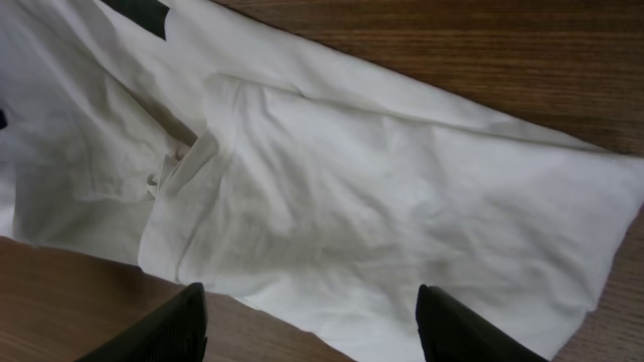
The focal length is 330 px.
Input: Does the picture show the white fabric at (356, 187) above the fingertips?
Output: Yes.
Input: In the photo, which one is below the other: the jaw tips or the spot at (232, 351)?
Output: In the photo, the spot at (232, 351) is below the jaw tips.
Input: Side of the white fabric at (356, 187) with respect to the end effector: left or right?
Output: That's right.
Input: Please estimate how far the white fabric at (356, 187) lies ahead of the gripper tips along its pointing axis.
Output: 3.9 in more.
